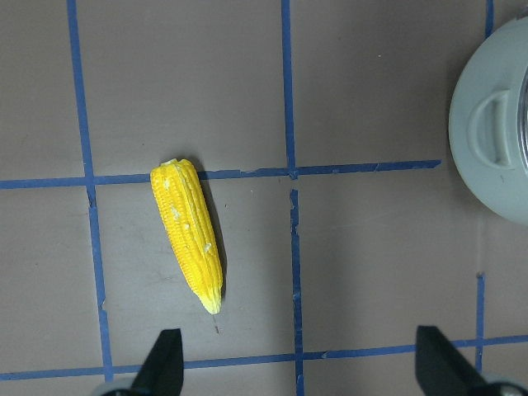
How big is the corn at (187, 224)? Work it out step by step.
Physical size ≈ 19.0 cm
Endpoints: (168, 160), (214, 314)
Apparent size = √((214 - 168)² + (314 - 160)²) = 161 px
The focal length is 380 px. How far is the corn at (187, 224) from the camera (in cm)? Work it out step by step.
Depth = focal length × physical size / apparent size = 380 × 19.0 / 161 = 44.8 cm
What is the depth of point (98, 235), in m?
0.46
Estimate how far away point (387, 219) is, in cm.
47.6
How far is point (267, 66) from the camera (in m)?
0.45
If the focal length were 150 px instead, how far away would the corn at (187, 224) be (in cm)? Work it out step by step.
Depth = focal length × physical size / apparent size = 150 × 19.0 / 161 = 17.7 cm
